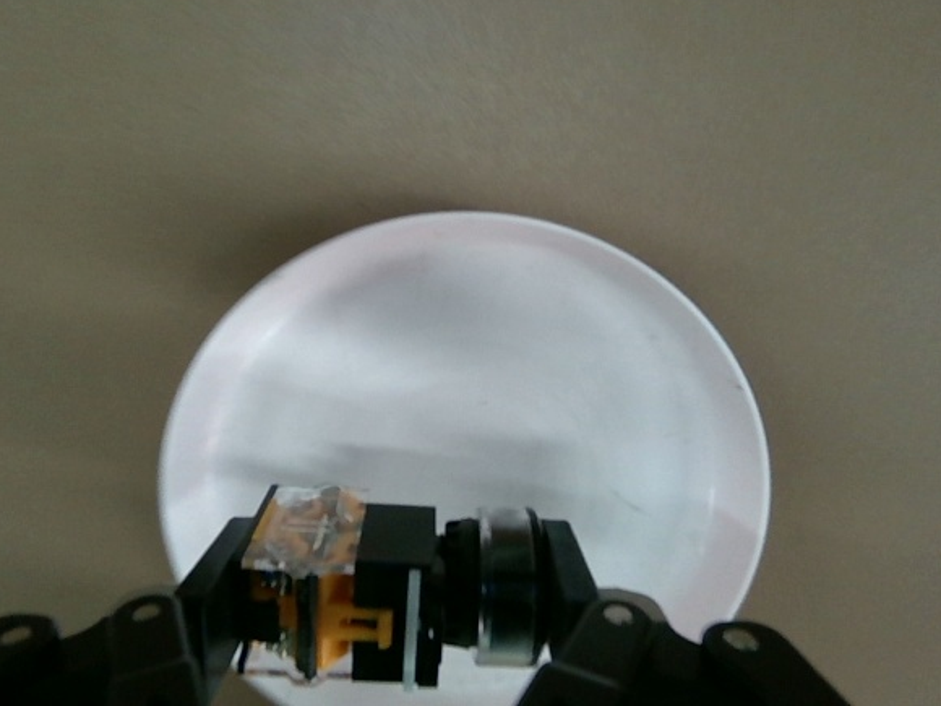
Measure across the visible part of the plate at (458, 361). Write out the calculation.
Real size ≈ 17.0 cm
Edges: (185, 377), (765, 445)
Size in the image = √((765 − 185)² + (445 − 377)²) = 584 px
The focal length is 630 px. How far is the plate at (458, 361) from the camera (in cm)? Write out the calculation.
Distance from the camera = focal length × real size / size in the image = 630 × 17.0 / 584 = 18.3 cm
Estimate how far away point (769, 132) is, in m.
0.184
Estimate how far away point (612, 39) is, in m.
0.178
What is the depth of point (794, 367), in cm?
20.0
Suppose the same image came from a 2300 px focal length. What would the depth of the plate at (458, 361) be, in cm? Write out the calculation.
Distance from the camera = focal length × real size / size in the image = 2300 × 17.0 / 584 = 67.0 cm
